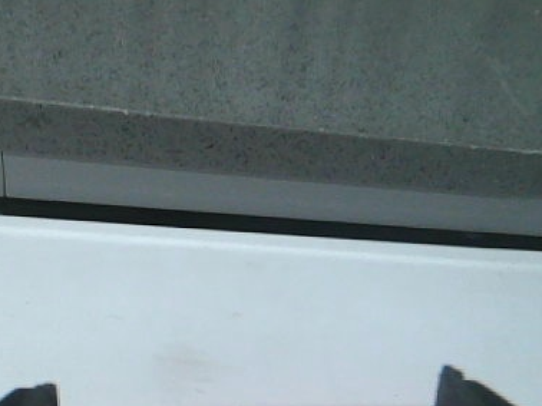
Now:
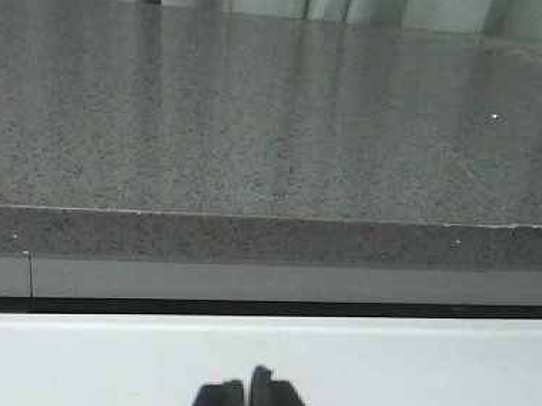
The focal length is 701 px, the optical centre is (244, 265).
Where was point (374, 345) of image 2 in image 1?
[378, 272]
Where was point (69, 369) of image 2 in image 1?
[43, 283]
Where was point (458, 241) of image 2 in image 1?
[483, 166]
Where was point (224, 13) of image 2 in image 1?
out of view
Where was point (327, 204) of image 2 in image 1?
[341, 113]
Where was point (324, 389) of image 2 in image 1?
[320, 321]
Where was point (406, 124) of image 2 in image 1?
[437, 15]
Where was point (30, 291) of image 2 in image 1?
[3, 190]
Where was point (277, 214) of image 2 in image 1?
[284, 123]
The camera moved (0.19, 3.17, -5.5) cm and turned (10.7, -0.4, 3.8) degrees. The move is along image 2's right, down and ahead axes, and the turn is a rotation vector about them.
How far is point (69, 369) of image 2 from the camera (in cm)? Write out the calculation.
In image 1: (43, 283)
Lens distortion: small
With the camera's turn undone = (43, 283) rotated by (-10.7, 0.4, -3.8) degrees = (50, 430)
Parallax in y = 430 − 369 = 61 px
Pixels from centre = 430 − 265 = 165 px
Depth = (focal length × move down − pixels from centre × move ahead) / parallax = (701 × 3.17 − 165 × (-5.5)) / 61 = (2222.17 − (-907.5)) / 61 = 3129.67 / 61 = 51.3 cm
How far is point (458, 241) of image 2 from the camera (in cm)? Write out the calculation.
In image 1: (483, 166)
Lens distortion: small
With the camera's turn undone = (483, 166) rotated by (-10.7, 0.4, -3.8) degrees = (483, 282)
Parallax in y = 282 − 241 = 41 px
Pixels from centre = 282 − 265 = 17 px
Depth = (focal length × move down − pixels from centre × move ahead) / parallax = (701 × 3.17 − 17 × (-5.5)) / 41 = (2222.17 − (-93.5)) / 41 = 2315.67 / 41 = 56.5 cm
